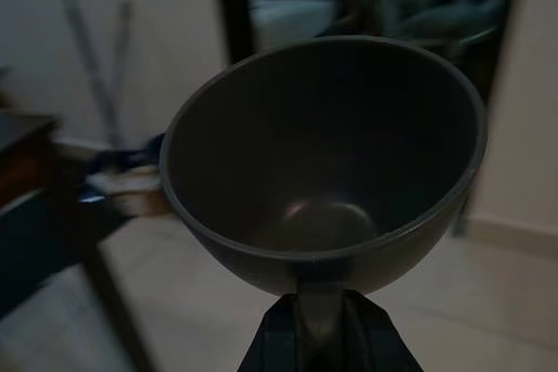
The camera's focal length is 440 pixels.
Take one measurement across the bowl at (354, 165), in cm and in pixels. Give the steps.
Actual span ~ 7.3 cm
Endpoints: (161, 170), (480, 162)
Span in pixels = sqrt((480 - 161)**2 + (170 - 162)**2) = 319 px
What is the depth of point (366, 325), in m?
0.08
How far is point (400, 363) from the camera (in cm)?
7.7
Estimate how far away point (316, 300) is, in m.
0.09
